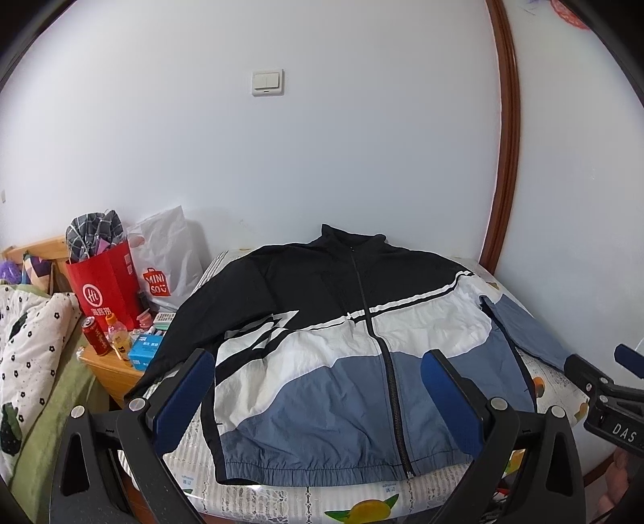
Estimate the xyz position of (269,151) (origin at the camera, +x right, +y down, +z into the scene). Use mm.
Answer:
(-138, -357, 618)

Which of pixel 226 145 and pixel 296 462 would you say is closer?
pixel 296 462

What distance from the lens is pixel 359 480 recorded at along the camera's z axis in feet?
0.684

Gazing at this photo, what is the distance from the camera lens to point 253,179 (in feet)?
2.147

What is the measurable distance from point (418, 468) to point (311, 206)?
67.3 centimetres

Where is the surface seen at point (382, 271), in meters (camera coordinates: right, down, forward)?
(0.173, -0.023, 0.651)

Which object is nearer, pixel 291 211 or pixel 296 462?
pixel 296 462

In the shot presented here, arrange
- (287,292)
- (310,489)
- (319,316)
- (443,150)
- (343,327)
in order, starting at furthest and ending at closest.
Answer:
1. (443,150)
2. (287,292)
3. (319,316)
4. (343,327)
5. (310,489)

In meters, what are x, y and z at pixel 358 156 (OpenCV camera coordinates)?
(0.112, -0.351, 0.637)

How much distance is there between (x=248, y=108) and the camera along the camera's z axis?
1.799 ft

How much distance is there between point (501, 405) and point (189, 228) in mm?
831

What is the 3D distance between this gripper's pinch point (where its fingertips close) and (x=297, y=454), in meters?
0.191

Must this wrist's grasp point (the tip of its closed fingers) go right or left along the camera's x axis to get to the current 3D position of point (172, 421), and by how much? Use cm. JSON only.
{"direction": "left", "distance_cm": 5.0}

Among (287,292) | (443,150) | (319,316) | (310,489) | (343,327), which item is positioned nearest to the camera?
(310,489)

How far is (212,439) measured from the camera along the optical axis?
0.227 metres

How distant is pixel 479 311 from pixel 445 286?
0.134 meters

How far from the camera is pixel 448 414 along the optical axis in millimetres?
76

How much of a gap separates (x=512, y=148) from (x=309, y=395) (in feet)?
3.069

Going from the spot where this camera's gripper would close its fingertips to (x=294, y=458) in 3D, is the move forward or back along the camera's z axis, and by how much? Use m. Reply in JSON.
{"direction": "forward", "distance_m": 0.096}

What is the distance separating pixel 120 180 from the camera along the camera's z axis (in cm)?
59.5

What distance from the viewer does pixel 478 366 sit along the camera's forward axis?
34.8cm

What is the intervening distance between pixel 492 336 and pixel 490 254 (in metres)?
0.497

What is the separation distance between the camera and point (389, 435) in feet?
0.830

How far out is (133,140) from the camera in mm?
537

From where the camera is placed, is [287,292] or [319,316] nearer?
[319,316]

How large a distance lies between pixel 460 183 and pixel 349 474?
831mm

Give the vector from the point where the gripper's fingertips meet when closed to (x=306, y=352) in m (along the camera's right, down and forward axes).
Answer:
(-0.018, 0.074, 0.229)
